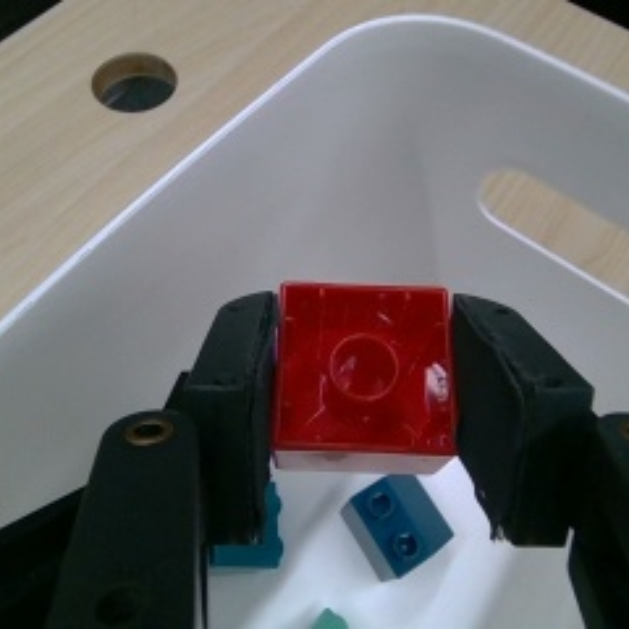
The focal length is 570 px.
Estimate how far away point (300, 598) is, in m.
0.215
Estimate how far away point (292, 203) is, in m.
0.176
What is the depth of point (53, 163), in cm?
30.3
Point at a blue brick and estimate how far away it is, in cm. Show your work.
Location: (391, 517)
Edges: (370, 485), (421, 562)
Span in the image = sqrt((421 - 370)^2 + (562 - 485)^2) = 92 px
Actual span: about 3.1 cm
Distance = focal length * actual span / span in the image = 570 * 3.1 / 92 = 19.2 cm
